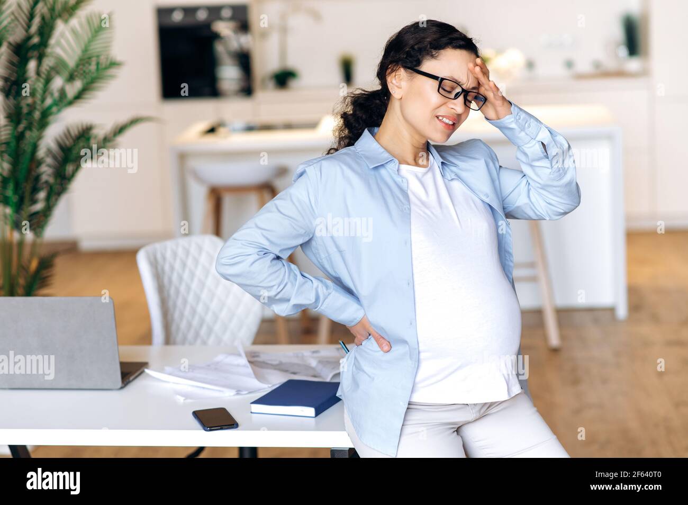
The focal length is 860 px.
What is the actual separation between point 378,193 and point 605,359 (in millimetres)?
2695

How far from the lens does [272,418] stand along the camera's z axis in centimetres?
178

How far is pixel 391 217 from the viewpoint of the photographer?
167 centimetres

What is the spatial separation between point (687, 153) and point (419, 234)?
5531 mm

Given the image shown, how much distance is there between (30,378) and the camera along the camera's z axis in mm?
1975

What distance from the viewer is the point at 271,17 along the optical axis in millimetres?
7168

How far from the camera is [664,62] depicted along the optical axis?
647 centimetres

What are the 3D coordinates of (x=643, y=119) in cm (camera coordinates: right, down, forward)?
(228, -101, 655)

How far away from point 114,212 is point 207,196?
248cm

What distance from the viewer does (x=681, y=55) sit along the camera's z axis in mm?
6453

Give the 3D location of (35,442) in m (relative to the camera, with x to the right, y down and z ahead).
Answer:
(-0.63, 0.39, 1.76)

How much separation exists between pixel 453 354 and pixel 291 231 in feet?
1.32

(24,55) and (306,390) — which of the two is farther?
(24,55)

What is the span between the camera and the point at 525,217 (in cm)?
196

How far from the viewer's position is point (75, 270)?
6.28m

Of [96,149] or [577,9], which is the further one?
[577,9]

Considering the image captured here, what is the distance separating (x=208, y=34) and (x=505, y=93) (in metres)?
2.31

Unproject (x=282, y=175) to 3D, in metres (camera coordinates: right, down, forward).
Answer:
(-0.32, -0.40, 4.52)

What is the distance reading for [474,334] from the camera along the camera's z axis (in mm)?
1646

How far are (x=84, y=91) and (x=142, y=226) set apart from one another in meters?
3.02
